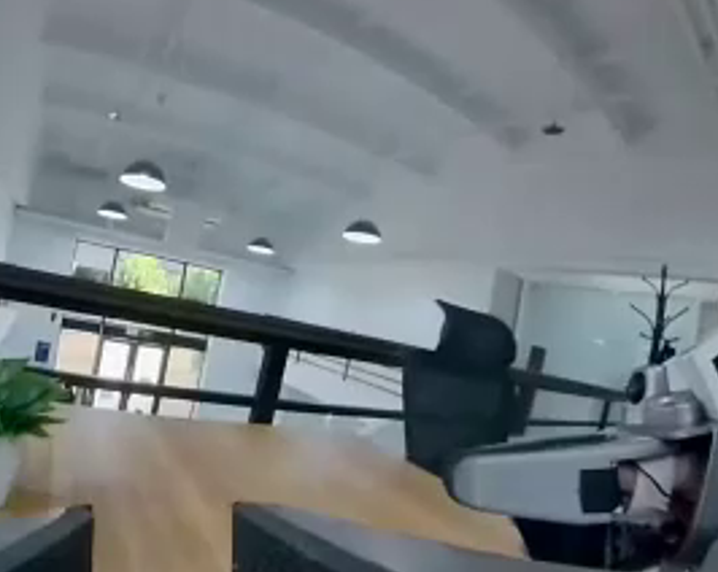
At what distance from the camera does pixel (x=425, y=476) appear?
It's about 900 millimeters away.

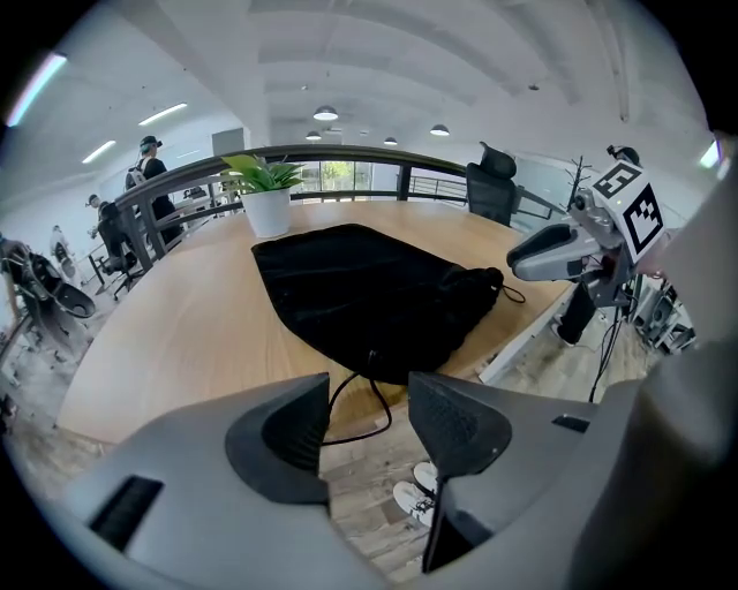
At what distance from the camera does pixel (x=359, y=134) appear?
It's about 4432 millimeters away.

